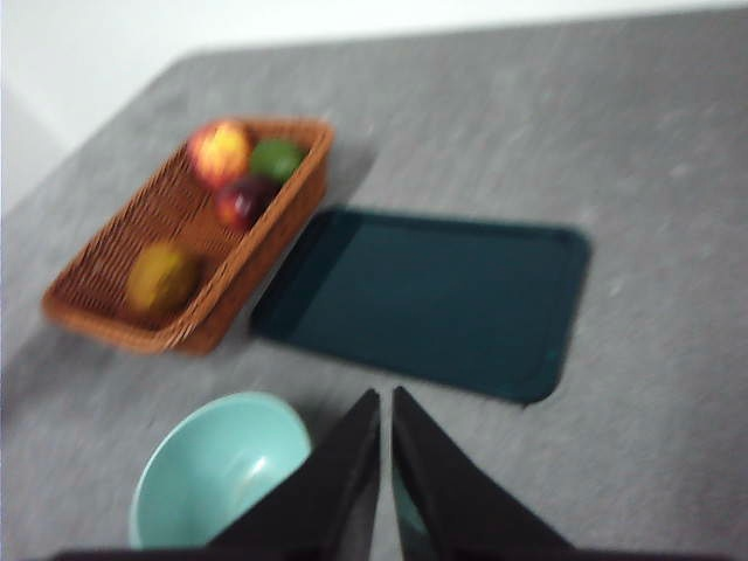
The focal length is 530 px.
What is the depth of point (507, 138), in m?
0.54
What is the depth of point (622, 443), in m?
0.32
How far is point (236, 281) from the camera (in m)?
0.46
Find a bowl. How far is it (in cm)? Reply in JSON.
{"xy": [242, 443], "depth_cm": 37.7}
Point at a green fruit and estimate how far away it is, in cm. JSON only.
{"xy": [276, 158], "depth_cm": 52.7}
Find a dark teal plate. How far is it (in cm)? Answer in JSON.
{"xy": [463, 304], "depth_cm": 41.9}
